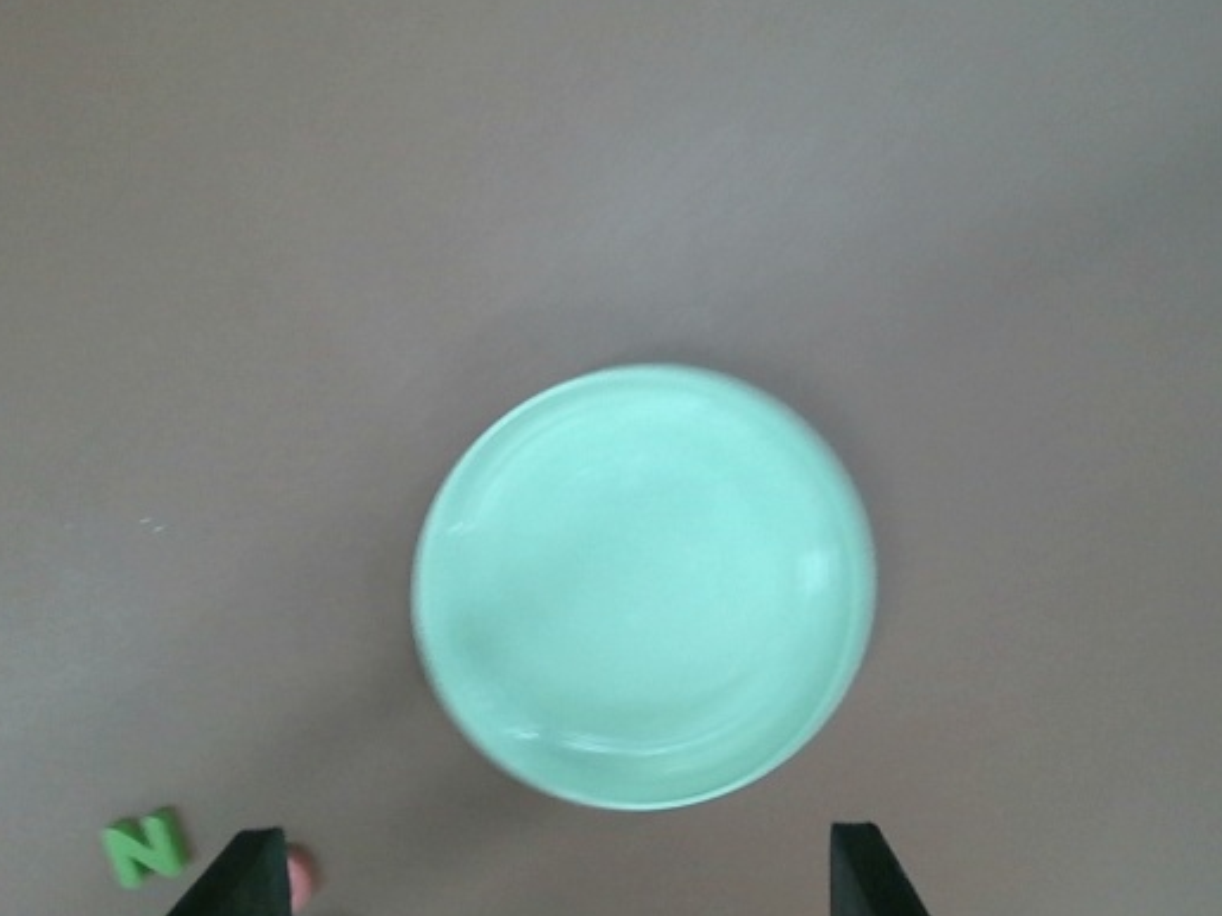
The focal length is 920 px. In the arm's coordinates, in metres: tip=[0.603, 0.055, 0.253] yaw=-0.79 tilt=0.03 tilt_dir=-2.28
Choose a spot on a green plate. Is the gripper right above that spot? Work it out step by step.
Green plate: at (644, 561)
Going straight down, the gripper lands at: (589, 556)
Offset right in the image ≈ 0.025 m
Offset up in the image ≈ -0.002 m
Image right, in the arm's axes = (cos(yaw), sin(yaw)) = (cos(-0.79), sin(-0.79)) = (0.704, -0.710)
Image up, in the arm's axes = (-sin(yaw), cos(yaw)) = (0.710, 0.704)
Move = offset right × image right + offset up × image up = 0.025 × (0.704, -0.710) + (-0.002) × (0.710, 0.704) = (0.016, -0.019) m
Goal = tip + move = (0.603, 0.055) + (0.016, -0.019) = (0.619, 0.036) m
Distance to move = √(0.016² + (-0.019)²) = 0.025 m
Lined up (within 0.02 m)? 0.025 ≥ 0.02, so no
